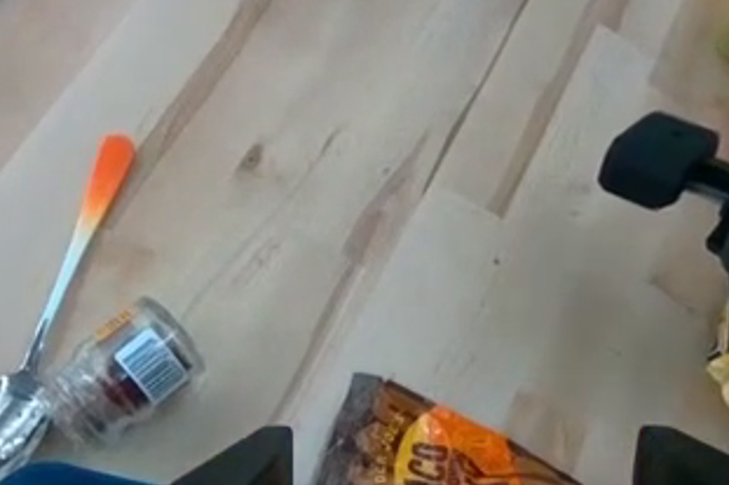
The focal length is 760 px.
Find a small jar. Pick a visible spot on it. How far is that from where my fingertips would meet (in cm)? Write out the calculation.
Where the fingertips would meet: pixel (473, 456), depth ≈ 11.0 cm
Small jar: pixel (139, 361), depth ≈ 29.8 cm
Ahead = object depth - fingertip depth = 29.8 - 11.0 = 18.8 cm
Right of the fingertips ≈ -11.4 cm
Down from the fingertips ≈ -0.4 cm
Total distance = √(ahead² + right² + down²) = √(18.8² + (-11.4)² + (-0.4)²) = 22.0 cm
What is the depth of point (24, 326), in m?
0.328
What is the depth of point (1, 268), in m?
0.332
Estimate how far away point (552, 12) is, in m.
0.455
